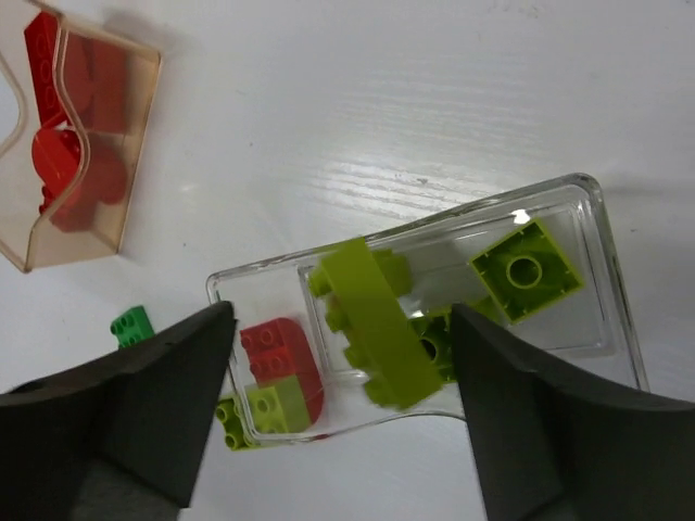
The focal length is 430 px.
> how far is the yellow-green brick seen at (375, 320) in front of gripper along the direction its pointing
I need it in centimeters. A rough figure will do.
1 centimetre
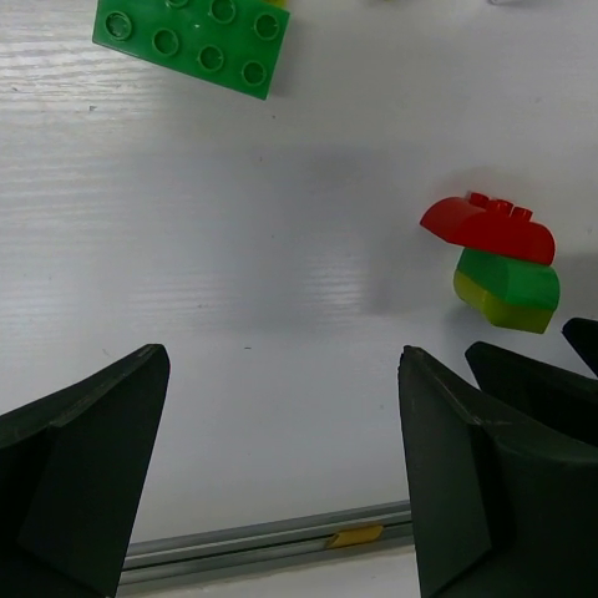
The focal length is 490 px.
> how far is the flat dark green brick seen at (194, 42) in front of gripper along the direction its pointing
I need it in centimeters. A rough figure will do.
10 centimetres
